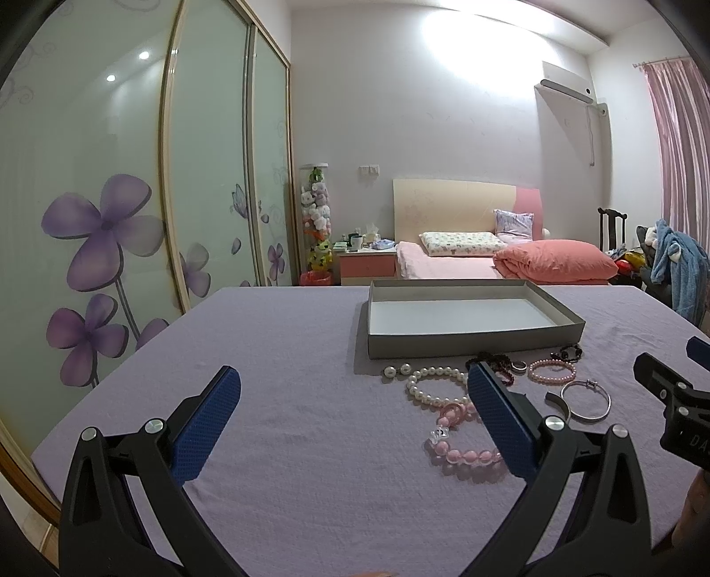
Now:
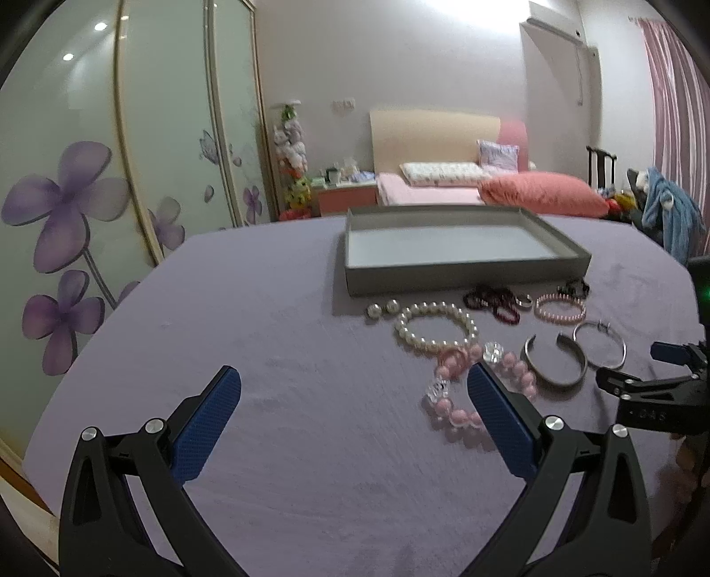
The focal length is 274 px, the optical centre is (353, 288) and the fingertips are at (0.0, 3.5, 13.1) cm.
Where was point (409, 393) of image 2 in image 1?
[415, 437]
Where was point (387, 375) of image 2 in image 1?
[397, 423]
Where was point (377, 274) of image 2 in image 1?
[395, 341]
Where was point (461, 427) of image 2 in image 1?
[456, 464]
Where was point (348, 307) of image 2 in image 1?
[368, 368]
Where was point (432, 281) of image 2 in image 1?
[441, 349]
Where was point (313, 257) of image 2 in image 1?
[337, 322]
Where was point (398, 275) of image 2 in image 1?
[412, 342]
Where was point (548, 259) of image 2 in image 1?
[546, 328]
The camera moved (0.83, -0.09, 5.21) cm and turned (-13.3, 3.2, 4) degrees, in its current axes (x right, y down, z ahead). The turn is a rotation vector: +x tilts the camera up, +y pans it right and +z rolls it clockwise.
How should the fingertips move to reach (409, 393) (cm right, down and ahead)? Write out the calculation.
In image 1: (415, 437)
Lens distortion: too large to triangulate
Estimated depth ≈ 18.4 cm
Right of the camera ≈ 4.0 cm
Down from the camera ≈ 7.6 cm
From the fingertips = (right, down, depth) - fingertips = (4.0, 7.6, 18.4) - (0.0, 3.5, 13.1) = (4.0, 4.1, 5.3) cm
Between the fingers? no
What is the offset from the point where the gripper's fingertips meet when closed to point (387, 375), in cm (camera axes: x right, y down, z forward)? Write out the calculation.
In image 1: (397, 423)
Lens distortion: too large to triangulate
Estimated depth ≈ 20.0 cm
Right of the camera ≈ 2.5 cm
Down from the camera ≈ 6.6 cm
From the fingertips = (right, down, depth) - fingertips = (2.5, 6.6, 20.0) - (0.0, 3.5, 13.1) = (2.5, 3.1, 6.9) cm
Between the fingers? no
